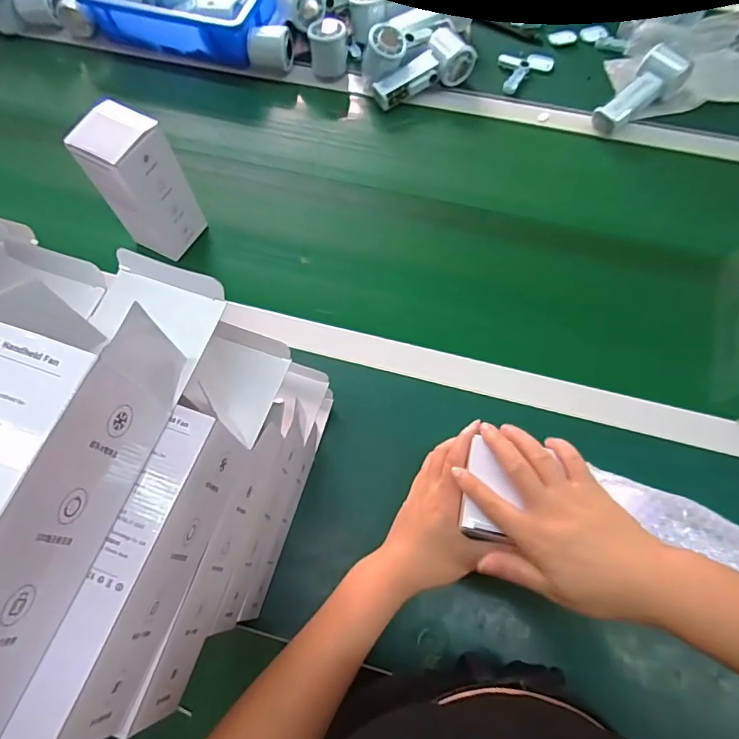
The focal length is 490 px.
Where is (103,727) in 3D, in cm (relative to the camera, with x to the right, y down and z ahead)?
(-13.1, 17.6, 24.0)

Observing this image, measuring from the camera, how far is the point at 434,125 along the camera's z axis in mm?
752

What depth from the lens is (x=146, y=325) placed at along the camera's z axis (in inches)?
9.18

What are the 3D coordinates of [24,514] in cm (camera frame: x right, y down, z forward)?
(-12.8, 5.4, 18.2)

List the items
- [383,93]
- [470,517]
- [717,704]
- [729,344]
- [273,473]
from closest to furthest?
[470,517] < [273,473] < [717,704] < [729,344] < [383,93]

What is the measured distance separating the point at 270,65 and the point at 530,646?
87.1cm

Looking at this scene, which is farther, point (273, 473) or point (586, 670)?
point (586, 670)

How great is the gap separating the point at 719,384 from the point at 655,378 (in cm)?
7.4

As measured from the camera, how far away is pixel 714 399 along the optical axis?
616 millimetres

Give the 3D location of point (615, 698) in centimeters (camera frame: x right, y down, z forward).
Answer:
(23.2, 31.0, 46.1)

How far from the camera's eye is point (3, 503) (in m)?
0.173

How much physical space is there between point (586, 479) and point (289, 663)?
0.240m

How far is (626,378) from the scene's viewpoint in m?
0.694

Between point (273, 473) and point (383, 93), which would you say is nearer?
point (273, 473)

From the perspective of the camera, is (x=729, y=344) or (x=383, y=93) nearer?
(x=729, y=344)

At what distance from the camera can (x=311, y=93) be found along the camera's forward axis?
2.840ft

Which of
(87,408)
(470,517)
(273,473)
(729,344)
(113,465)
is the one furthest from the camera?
(729,344)

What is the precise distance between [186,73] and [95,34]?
0.177 metres

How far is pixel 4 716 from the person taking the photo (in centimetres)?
20.3

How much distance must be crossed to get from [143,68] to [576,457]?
930 mm

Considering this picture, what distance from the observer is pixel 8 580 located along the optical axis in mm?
183

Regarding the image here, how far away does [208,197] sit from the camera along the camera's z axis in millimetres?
677

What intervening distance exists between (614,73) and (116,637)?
95.3 cm
